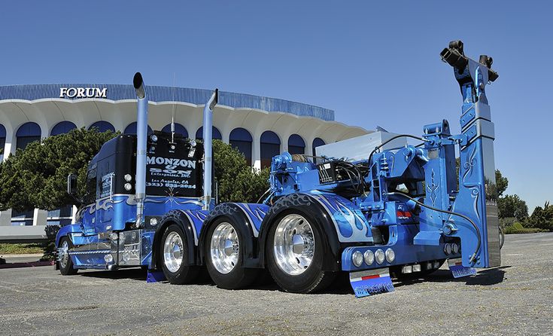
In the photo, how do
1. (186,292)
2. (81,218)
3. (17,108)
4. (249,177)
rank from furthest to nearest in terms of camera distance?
(17,108)
(249,177)
(81,218)
(186,292)

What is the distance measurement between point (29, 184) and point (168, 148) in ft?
67.1

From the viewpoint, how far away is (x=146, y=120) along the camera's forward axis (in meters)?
9.72

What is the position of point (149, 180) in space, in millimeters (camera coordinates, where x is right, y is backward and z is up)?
(-2677, -10227, -261)

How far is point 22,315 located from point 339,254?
12.2 ft

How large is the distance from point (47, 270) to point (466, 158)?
41.6 feet

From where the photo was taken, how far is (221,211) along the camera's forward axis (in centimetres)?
750

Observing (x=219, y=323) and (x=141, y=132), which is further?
(x=141, y=132)

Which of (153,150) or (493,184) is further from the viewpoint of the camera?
(153,150)

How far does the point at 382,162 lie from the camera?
22.2ft

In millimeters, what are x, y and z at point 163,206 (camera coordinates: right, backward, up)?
(-2389, -10281, -804)

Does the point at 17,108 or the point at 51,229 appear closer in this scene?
the point at 51,229

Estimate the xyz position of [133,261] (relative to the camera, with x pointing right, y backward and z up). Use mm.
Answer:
(-2741, -9312, -1782)

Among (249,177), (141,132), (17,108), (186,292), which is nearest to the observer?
(186,292)

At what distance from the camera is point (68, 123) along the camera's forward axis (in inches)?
1788

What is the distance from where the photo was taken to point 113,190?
1009cm

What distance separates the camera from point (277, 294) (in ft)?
20.9

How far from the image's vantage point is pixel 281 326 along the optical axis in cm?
427

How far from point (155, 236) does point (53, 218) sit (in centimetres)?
4076

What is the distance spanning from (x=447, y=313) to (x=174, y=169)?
7.35 meters

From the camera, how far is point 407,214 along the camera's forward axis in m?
6.66

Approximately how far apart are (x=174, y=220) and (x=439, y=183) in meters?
4.42

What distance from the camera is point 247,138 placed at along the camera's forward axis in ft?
159
